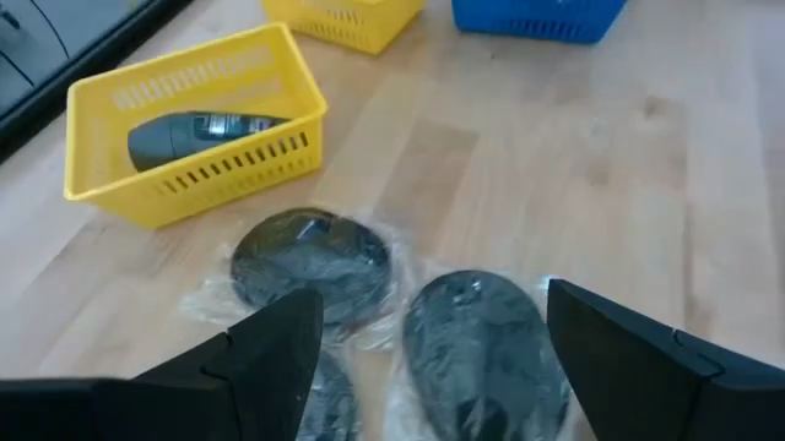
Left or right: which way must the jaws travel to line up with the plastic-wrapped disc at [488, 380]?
Right.

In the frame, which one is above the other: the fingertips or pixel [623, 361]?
The fingertips.

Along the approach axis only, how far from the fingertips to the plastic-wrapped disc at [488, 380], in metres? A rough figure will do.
0.06 m.

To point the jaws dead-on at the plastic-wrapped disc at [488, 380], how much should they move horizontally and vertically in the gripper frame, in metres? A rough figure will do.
0.04 m to the right, then 0.09 m down.

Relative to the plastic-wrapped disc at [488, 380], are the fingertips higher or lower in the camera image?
Higher.

